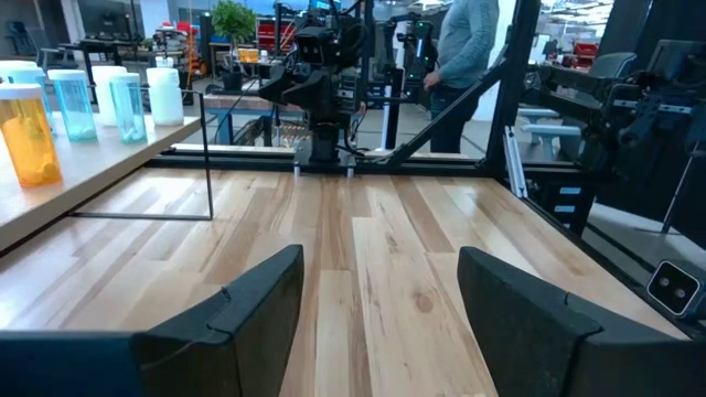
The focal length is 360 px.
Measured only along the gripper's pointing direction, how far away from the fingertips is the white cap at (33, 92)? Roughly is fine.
In the pointing direction, the distance still to close between the jaws and the white cap at (33, 92) is 13 centimeters.
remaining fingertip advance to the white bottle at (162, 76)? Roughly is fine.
The gripper's remaining advance to be level with the white bottle at (162, 76) is 33 centimeters.
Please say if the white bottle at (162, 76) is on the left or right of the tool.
Horizontally, the white bottle at (162, 76) is offset from the gripper to the left.
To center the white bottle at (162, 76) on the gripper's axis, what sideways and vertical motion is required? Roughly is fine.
Aligning the claw with the white bottle at (162, 76) in the gripper's own frame takes 23 centimeters left and 5 centimeters up.
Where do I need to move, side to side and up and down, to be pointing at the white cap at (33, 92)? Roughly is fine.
Centering the claw on the white cap at (33, 92) means moving it 21 centimeters left and 4 centimeters up.
